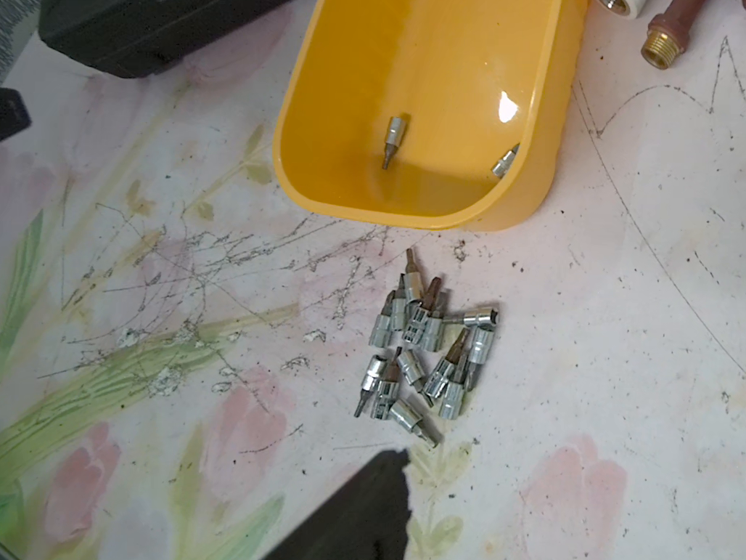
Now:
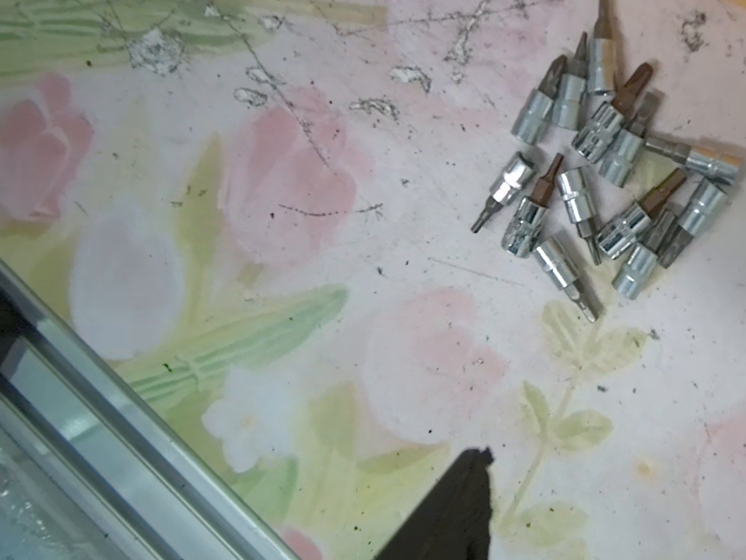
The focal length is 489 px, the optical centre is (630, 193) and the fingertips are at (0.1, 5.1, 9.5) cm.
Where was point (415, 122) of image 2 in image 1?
[318, 362]
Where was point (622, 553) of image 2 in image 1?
out of view
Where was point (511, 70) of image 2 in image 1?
[369, 310]
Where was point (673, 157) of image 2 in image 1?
[460, 323]
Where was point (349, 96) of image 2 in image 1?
[280, 362]
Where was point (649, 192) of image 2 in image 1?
[451, 348]
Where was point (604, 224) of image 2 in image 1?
[429, 378]
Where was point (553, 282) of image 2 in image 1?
[407, 430]
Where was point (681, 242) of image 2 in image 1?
[474, 371]
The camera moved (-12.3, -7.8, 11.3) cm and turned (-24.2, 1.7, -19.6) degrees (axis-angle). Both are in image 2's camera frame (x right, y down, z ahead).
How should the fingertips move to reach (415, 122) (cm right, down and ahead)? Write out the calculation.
Match in image 1: (318, 362)
Lens distortion: small
With the camera's turn undone = (318, 362) rotated by (24.2, -1.7, 19.6) degrees = (296, 37)
Disparity in x = 296 - 415 = -119 px
Pixels from centre = 296 - 630 = -334 px
Depth = (focal length * move right - pixels from centre * move ahead) / disparity = (489 * (-12.3) - (-334) * 11.3) / (-119) = (-6014.7 - (-3774.2)) / (-119) = -2240.5 / (-119) = 18.8 cm
Right of the camera ≈ -8.3 cm
Down from the camera ≈ -2.5 cm
Offset = (right, down, depth) - fingertips = (-8.3, -2.5, 18.8) - (0.1, 5.1, 9.5) = (-8.4, -7.6, 9.3) cm
Between the fingers? no
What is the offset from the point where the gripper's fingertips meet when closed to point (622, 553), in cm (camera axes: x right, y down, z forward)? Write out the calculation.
Match in image 1: out of view, so can't triangulate
Depth by eye ≈ 19.1 cm
Right of the camera ≈ -0.3 cm
Down from the camera ≈ 13.2 cm
Offset = (right, down, depth) - fingertips = (-0.3, 13.2, 19.1) - (0.1, 5.1, 9.5) = (-0.4, 8.1, 9.6) cm
Between the fingers? no
